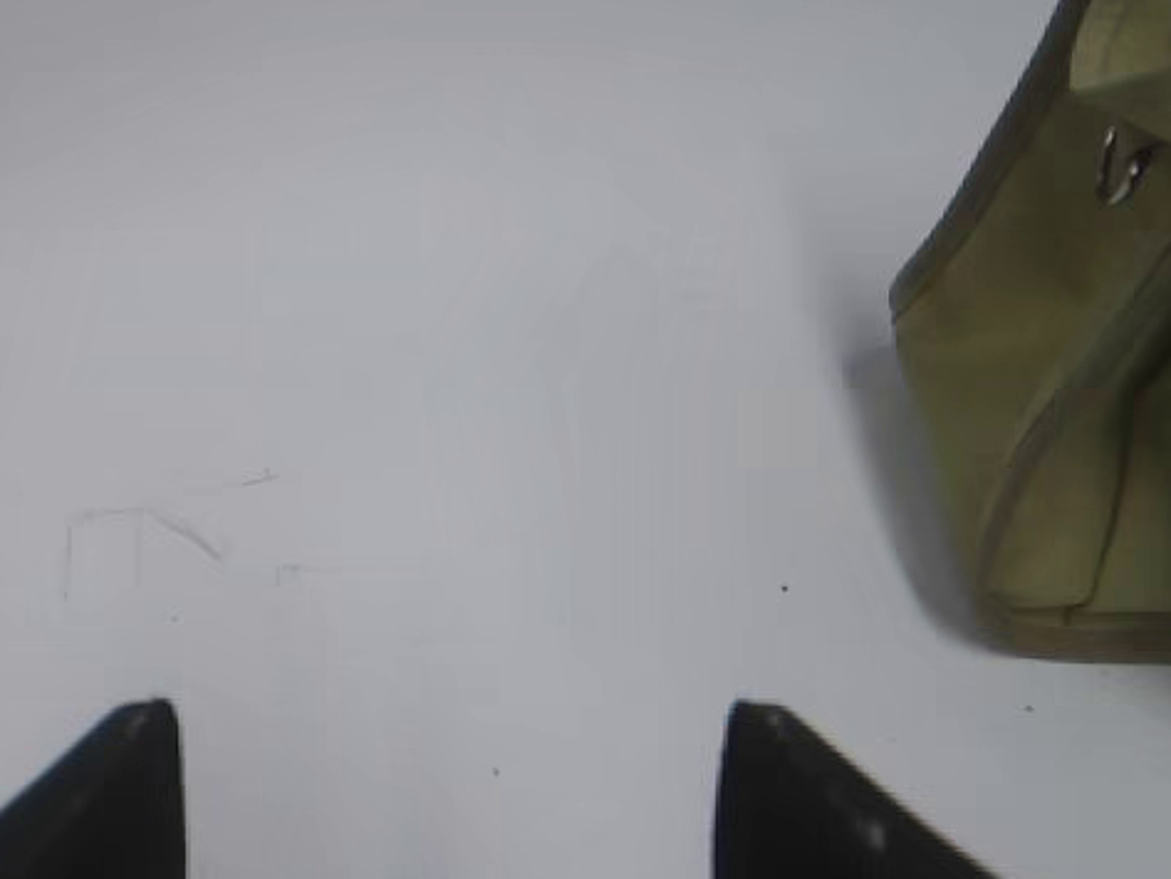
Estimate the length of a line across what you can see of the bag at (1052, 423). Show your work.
Actual size ≈ 14.9 cm
Edge pixels: (1052, 23), (1052, 654)
Apparent size = 654 - 23 = 631 px
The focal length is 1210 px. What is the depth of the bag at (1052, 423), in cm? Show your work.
Depth = focal length × actual size / apparent size = 1210 × 14.9 / 631 = 28.6 cm
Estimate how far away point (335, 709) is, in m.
0.291
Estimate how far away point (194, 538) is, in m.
0.322
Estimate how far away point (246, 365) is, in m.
0.364
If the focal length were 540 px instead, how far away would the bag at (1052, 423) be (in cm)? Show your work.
Depth = focal length × actual size / apparent size = 540 × 14.9 / 631 = 12.8 cm
